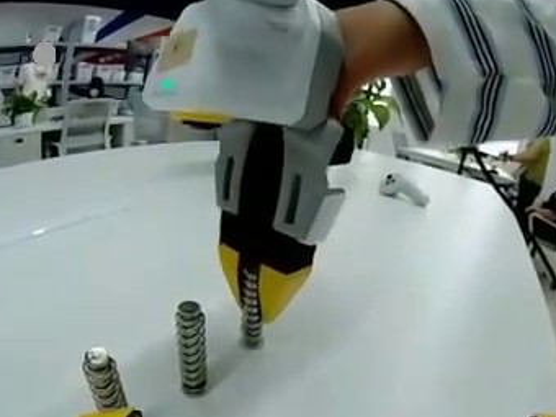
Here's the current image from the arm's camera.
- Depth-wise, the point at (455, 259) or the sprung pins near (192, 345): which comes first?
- the sprung pins near (192, 345)
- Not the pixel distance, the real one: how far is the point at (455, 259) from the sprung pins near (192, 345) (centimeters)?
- 40cm
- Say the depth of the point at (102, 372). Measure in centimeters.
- 12cm
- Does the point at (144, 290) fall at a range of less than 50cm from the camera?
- yes
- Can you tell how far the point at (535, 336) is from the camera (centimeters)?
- 25cm
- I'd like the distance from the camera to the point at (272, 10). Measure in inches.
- 5in
